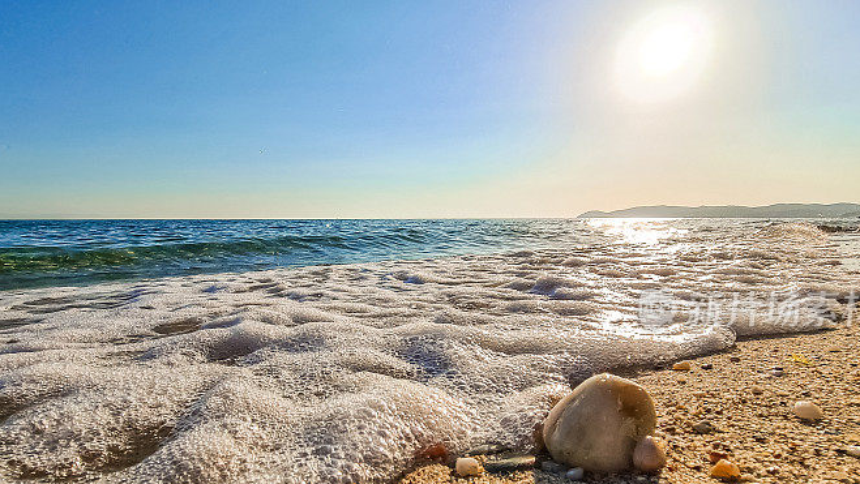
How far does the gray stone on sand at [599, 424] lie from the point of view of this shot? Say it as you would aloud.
twenty-seven centimetres

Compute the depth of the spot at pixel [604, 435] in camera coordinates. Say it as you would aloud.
twenty-six centimetres

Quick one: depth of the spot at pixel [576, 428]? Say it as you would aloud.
twenty-seven centimetres

